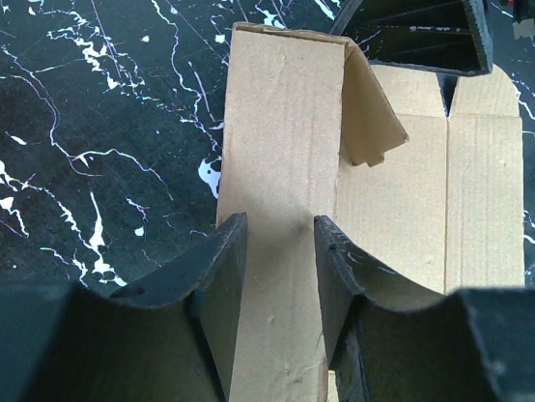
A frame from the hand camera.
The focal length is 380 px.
**Question:** how far the cardboard @ 305,91 from gripper fingers
Give it in centimeters. Number only.
**Answer:** 5.6

